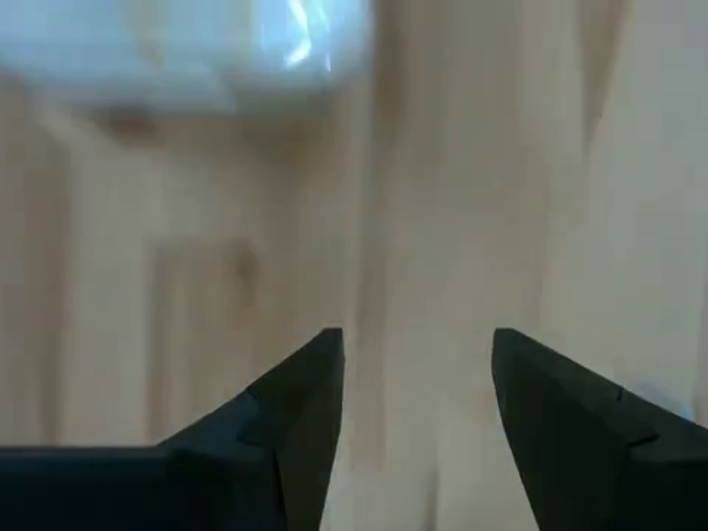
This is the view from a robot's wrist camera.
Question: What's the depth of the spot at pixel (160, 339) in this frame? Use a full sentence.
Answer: Along the camera's viewing axis, the spot at pixel (160, 339) is 0.210 metres out.

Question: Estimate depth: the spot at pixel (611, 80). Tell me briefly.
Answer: The spot at pixel (611, 80) sits 0.233 metres from the camera.

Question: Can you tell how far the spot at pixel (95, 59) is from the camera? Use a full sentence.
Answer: The distance between the lens and the spot at pixel (95, 59) is 0.200 metres.

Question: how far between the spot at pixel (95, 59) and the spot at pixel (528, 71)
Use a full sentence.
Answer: As the crow flies, the spot at pixel (95, 59) to the spot at pixel (528, 71) is 0.193 metres.

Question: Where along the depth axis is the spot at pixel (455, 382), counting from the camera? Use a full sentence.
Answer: The spot at pixel (455, 382) has a depth from the camera of 0.227 metres.

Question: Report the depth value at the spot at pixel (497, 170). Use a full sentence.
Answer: From where the picture was taken, the spot at pixel (497, 170) is about 0.227 metres away.

